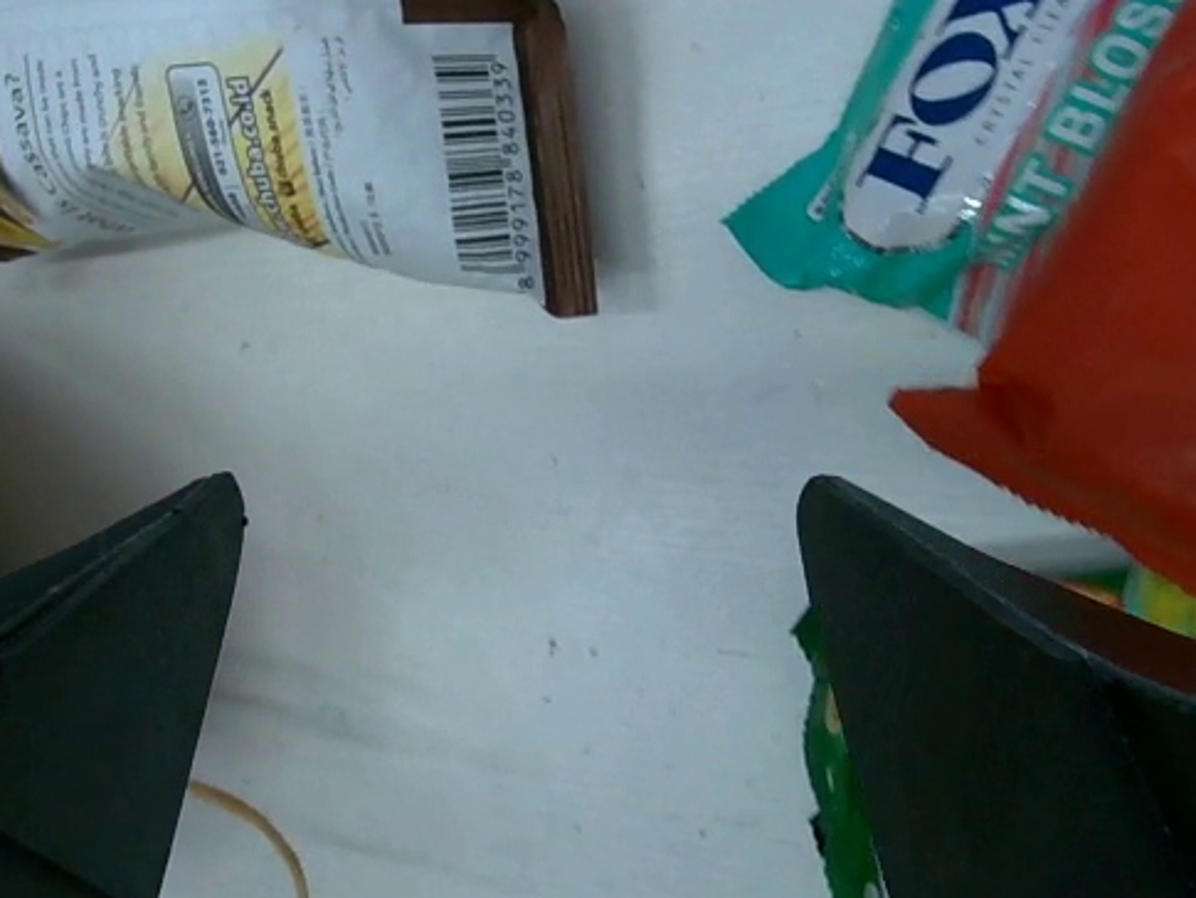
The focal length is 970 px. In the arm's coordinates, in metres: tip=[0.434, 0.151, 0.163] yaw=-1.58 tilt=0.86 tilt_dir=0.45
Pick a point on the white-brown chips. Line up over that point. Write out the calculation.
White-brown chips: pixel (215, 72)
Where the gripper would land: (761, 382)
Error right in the picture ~ -0.127 m
Error up in the picture ~ 0.085 m
Picture right, in the arm's axes = (cos(yaw), sin(yaw)) = (cos(-1.58), sin(-1.58)) = (-0.009, -1.000)
Picture up, in the arm's axes = (-sin(yaw), cos(yaw)) = (1.000, -0.009)
Move = error right * picture right + error up * picture up = -0.127 * (-0.009, -1.000) + 0.085 * (1.000, -0.009) = (0.086, 0.126) m
Goal = tip + move = (0.434, 0.151) + (0.086, 0.126) = (0.520, 0.277) m
Length of the move = sqrt(0.086**2 + 0.126**2) = 0.153 m
Lined up already (within 0.02 m)? 0.153 >= 0.02, so no
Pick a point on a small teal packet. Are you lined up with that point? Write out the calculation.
Small teal packet: pixel (1002, 50)
Where the gripper would land: (761, 382)
Error right in the picture ~ 0.060 m
Error up in the picture ~ 0.082 m
Picture right, in the arm's axes = (cos(yaw), sin(yaw)) = (cos(-1.58), sin(-1.58)) = (-0.009, -1.000)
Picture up, in the arm's axes = (-sin(yaw), cos(yaw)) = (1.000, -0.009)
Move = error right * picture right + error up * picture up = 0.060 * (-0.009, -1.000) + 0.082 * (1.000, -0.009) = (0.081, -0.061) m
Goal = tip + move = (0.434, 0.151) + (0.081, -0.061) = (0.515, 0.090) m
Length of the move = sqrt(0.081**2 + (-0.061)**2) = 0.101 m
Lined up (within 0.02 m)? 0.101 >= 0.02, so no
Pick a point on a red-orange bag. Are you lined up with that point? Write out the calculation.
Red-orange bag: pixel (1175, 344)
Where the gripper would land: (761, 382)
Error right in the picture ~ 0.092 m
Error up in the picture ~ 0.022 m
Picture right, in the arm's axes = (cos(yaw), sin(yaw)) = (cos(-1.58), sin(-1.58)) = (-0.009, -1.000)
Picture up, in the arm's axes = (-sin(yaw), cos(yaw)) = (1.000, -0.009)
Move = error right * picture right + error up * picture up = 0.092 * (-0.009, -1.000) + 0.022 * (1.000, -0.009) = (0.021, -0.092) m
Goal = tip + move = (0.434, 0.151) + (0.021, -0.092) = (0.455, 0.059) m
Length of the move = sqrt(0.021**2 + (-0.092)**2) = 0.094 m
Lined up (within 0.02 m)? 0.094 >= 0.02, so no
